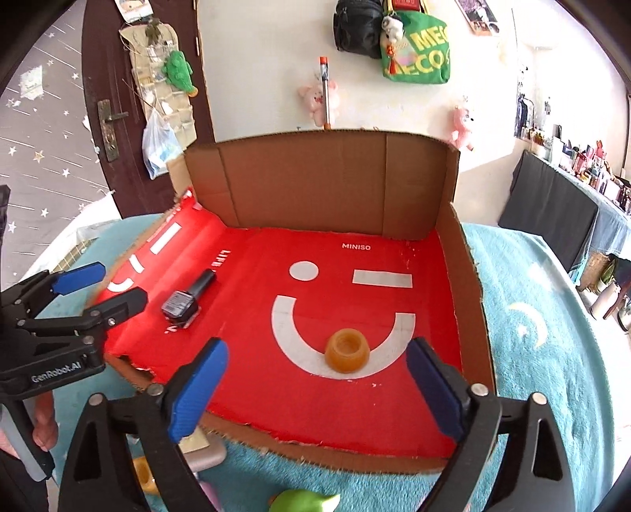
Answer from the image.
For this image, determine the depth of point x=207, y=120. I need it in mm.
1100
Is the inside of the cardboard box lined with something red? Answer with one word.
Yes
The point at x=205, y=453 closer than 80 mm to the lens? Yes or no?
No
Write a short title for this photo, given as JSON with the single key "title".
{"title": "Robot Grippers Around an Open Cardboard Box"}
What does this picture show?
Black gripper arms with blue pads reach toward an open cardboard box with a red lining, which holds a watch and a small round amber-brown object and sits on a blue blanket in a room.
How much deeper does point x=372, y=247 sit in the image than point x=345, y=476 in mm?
173
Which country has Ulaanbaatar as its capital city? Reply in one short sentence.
Ulaanbaatar is the capital of Mongolia.
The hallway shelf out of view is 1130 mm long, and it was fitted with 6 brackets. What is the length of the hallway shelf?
The hallway shelf is 1130 mm long.
